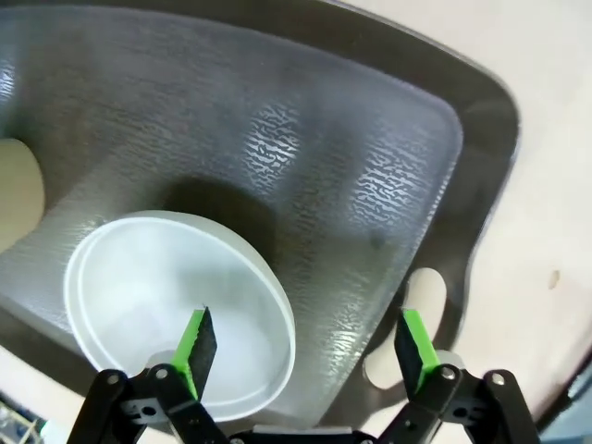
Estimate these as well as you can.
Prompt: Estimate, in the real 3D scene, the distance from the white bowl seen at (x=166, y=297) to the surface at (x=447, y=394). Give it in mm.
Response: 141 mm

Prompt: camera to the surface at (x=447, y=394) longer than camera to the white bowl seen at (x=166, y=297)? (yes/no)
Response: No

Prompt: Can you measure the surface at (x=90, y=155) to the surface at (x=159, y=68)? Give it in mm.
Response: 65 mm

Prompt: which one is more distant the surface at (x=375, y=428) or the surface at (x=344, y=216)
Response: The surface at (x=375, y=428)

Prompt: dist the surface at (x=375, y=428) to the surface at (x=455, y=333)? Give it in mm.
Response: 135 mm

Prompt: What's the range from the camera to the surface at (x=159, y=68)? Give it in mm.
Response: 149 mm

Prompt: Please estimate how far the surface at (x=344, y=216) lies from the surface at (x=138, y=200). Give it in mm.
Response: 113 mm

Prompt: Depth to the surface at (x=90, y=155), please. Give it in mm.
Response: 165 mm

